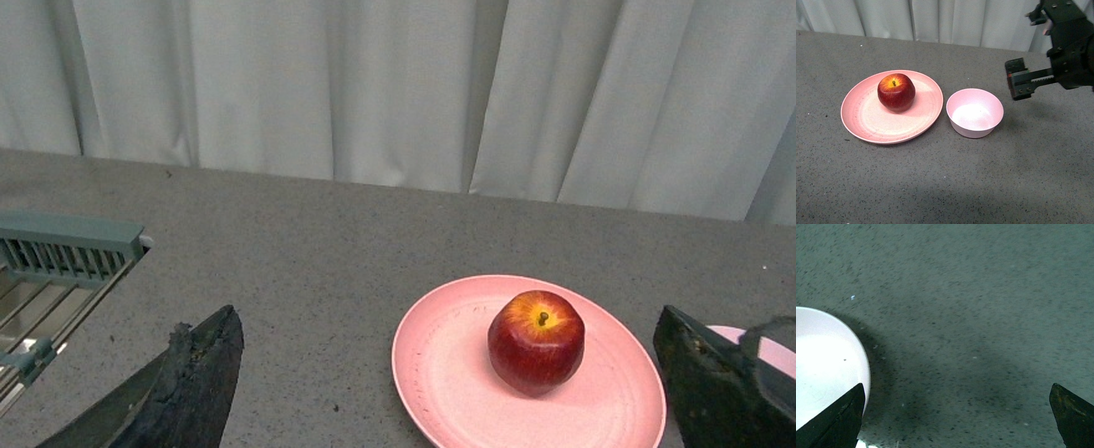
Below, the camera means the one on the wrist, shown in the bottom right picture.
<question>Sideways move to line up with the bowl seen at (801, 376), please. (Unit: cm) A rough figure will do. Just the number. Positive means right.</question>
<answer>-13</answer>
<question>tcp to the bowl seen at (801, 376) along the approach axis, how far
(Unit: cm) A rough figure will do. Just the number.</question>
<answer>9</answer>
